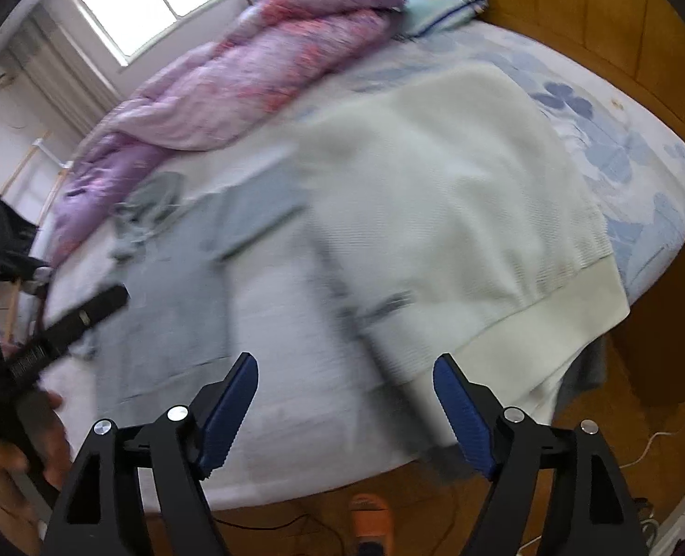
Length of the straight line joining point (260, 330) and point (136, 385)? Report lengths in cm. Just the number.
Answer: 29.3
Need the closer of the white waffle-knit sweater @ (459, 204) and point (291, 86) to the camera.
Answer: white waffle-knit sweater @ (459, 204)
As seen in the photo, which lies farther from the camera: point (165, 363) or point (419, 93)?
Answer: point (165, 363)
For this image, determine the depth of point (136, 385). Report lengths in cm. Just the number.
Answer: 39.0
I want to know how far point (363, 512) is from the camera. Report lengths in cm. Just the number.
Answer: 57.0
